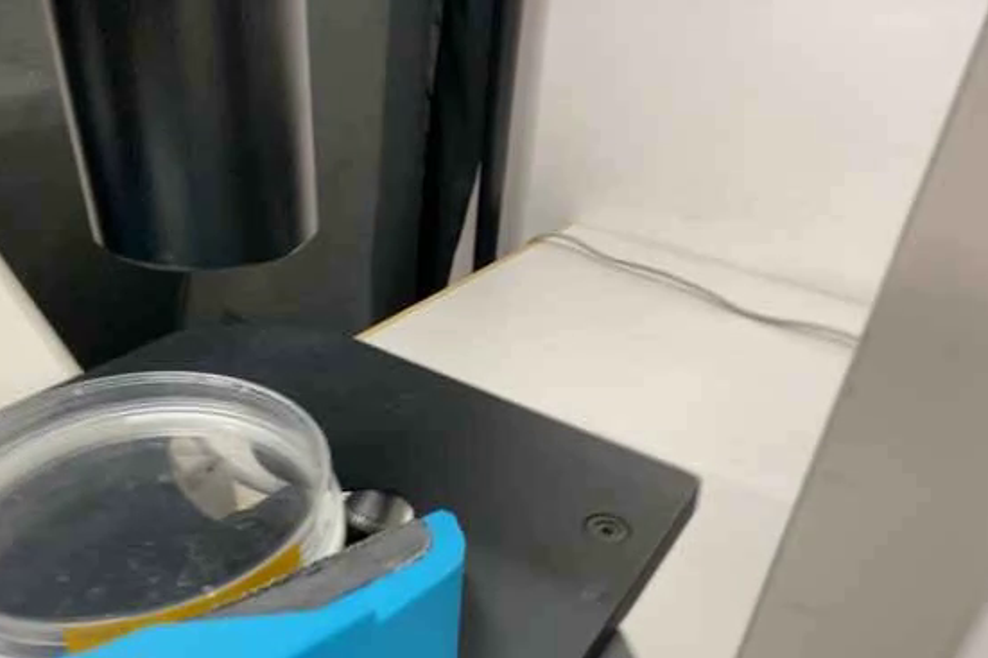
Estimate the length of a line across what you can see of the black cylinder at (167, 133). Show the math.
Actual size ~ 4.2 cm
Opposite edges: (74, 138), (311, 127)
Size in pixels = sqrt((311 - 74)**2 + (138 - 127)**2) = 237 px
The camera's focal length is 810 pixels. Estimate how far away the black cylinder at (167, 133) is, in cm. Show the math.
Depth = focal length * actual size / size in pixels = 810 * 4.2 / 237 = 14.4 cm
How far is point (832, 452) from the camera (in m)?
0.10
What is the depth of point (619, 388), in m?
0.68
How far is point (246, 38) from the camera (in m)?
0.14
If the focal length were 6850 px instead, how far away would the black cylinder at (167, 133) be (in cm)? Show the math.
Depth = focal length * actual size / size in pixels = 6850 * 4.2 / 237 = 121.4 cm
